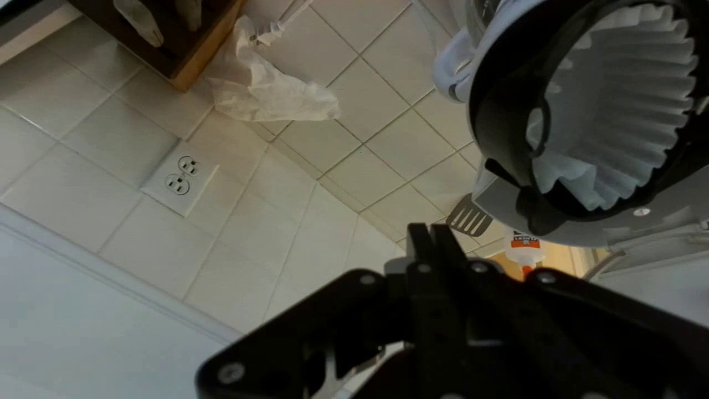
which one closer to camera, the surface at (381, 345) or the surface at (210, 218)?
The surface at (381, 345) is closer.
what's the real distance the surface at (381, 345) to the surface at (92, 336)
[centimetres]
I get 44.1 centimetres.
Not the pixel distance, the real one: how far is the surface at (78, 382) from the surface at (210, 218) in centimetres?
The distance is about 24.7 centimetres.
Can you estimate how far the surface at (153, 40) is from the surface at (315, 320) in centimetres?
35.2 centimetres
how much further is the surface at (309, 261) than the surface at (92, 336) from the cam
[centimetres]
Roughly 24.5 centimetres farther from the camera.
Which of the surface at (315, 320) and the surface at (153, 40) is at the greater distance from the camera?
It would be the surface at (153, 40).
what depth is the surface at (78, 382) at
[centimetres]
It's 41.8 centimetres away.
